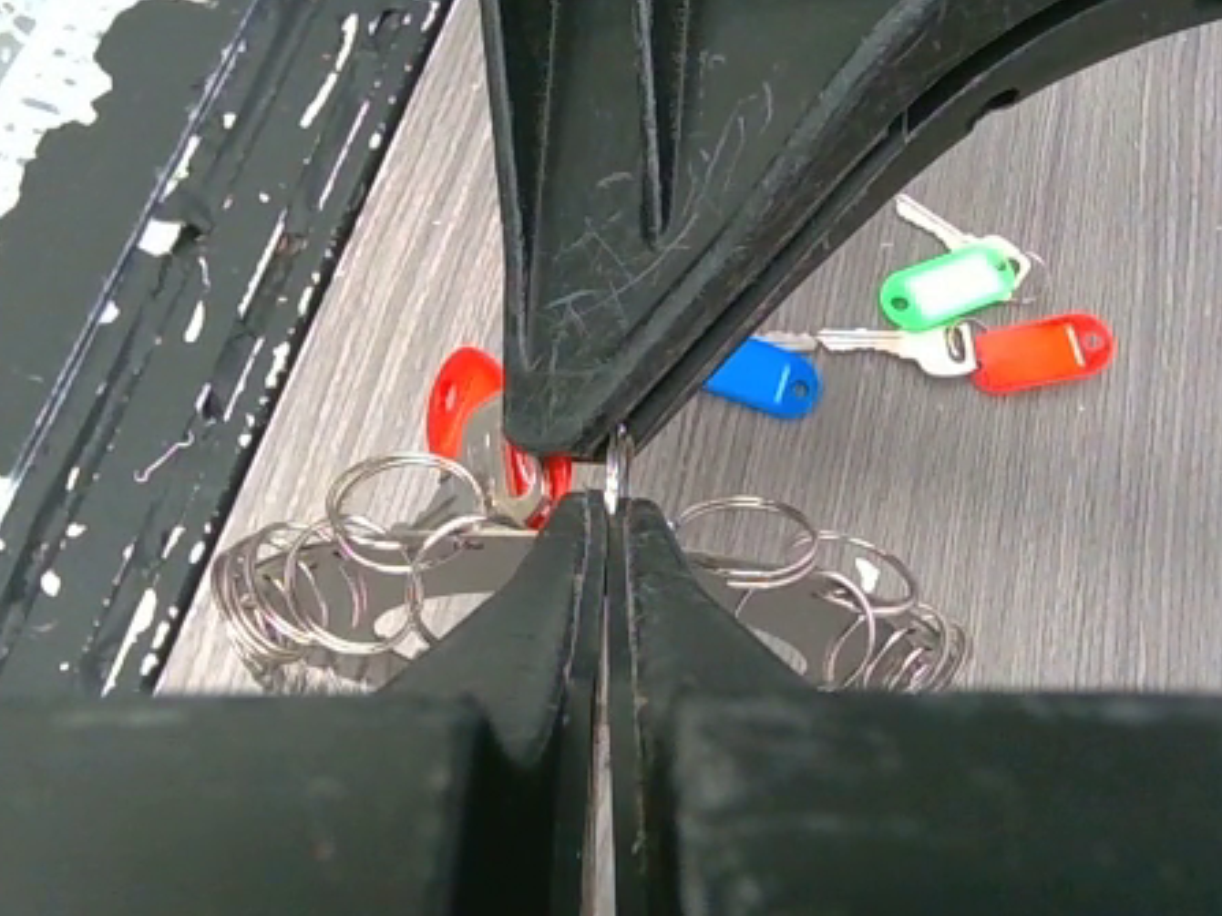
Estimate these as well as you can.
Starting from the middle of the photo, should the arm slide left or right to touch the red-tagged key at (1053, 351)?
Answer: Right
Sweeping your eyes left to right across the picture, which one do you see second, the blue key at (766, 378) or the red-tagged key at (1053, 351)?
Answer: The red-tagged key
